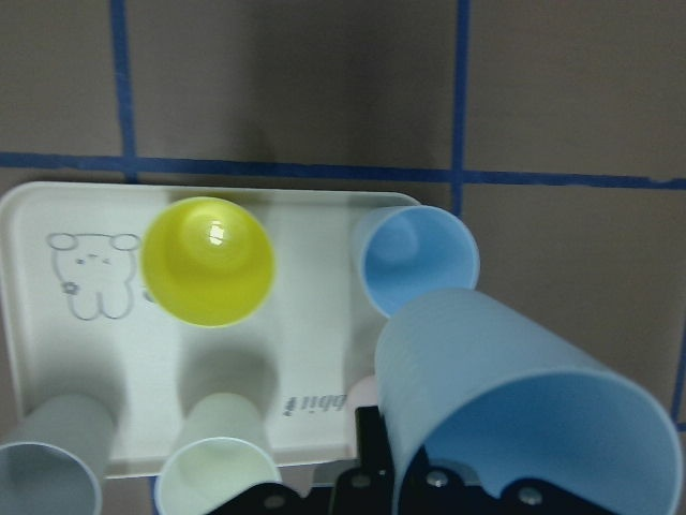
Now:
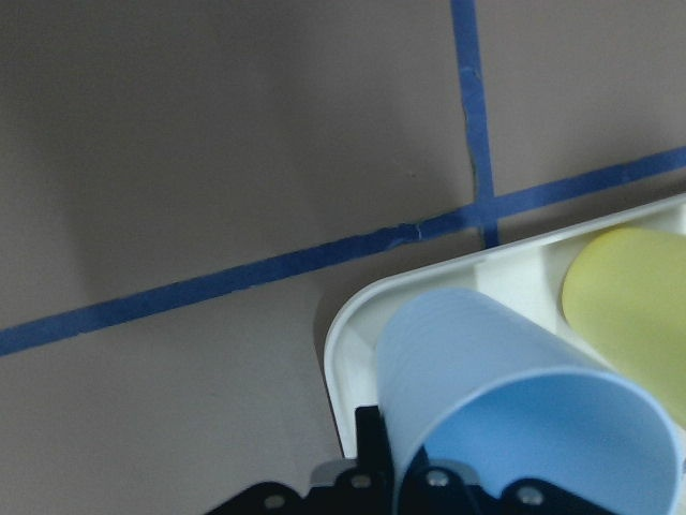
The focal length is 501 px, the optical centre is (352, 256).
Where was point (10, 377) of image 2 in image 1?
out of view
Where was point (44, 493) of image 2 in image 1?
out of view
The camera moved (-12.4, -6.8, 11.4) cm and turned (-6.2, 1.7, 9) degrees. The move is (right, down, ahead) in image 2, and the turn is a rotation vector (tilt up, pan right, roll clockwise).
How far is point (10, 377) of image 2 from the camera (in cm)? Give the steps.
Same point in image 1: out of view, so can't triangulate
Estimated depth ≈ 19.1 cm
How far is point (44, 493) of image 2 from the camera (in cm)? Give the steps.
Same point in image 1: out of view, so can't triangulate
Estimated depth ≈ 20.9 cm
